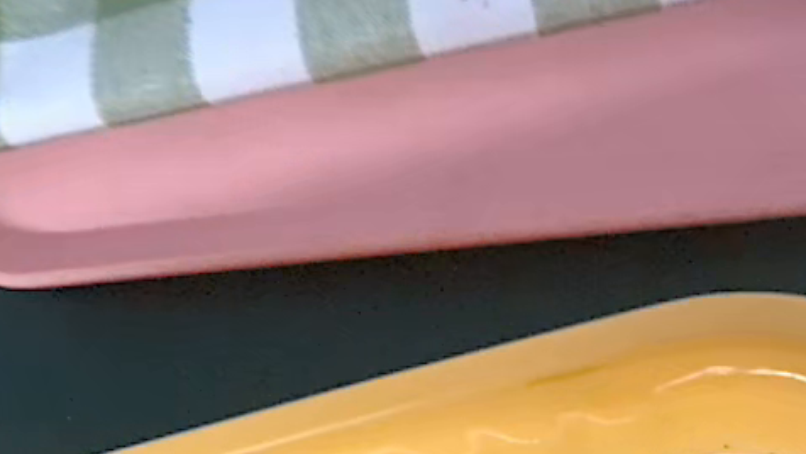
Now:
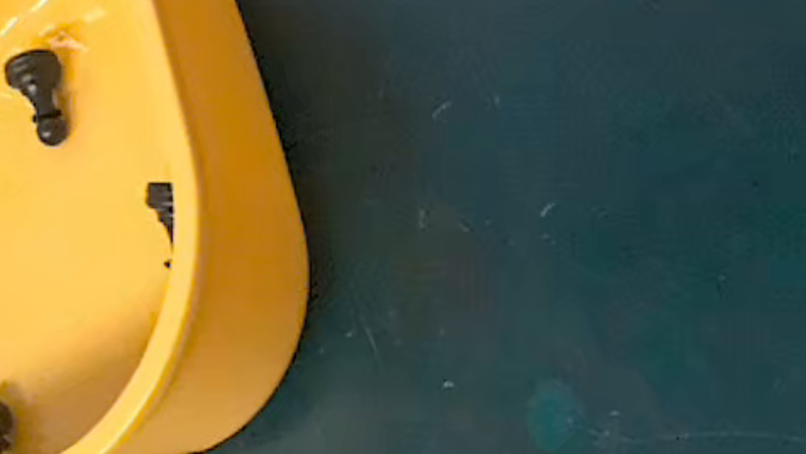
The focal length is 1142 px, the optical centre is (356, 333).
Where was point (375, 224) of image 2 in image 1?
out of view
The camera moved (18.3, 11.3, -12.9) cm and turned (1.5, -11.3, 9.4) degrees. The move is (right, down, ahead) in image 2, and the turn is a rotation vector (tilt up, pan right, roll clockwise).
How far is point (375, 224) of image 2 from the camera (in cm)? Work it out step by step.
Same point in image 1: out of view, so can't triangulate
Depth ≈ 28.2 cm
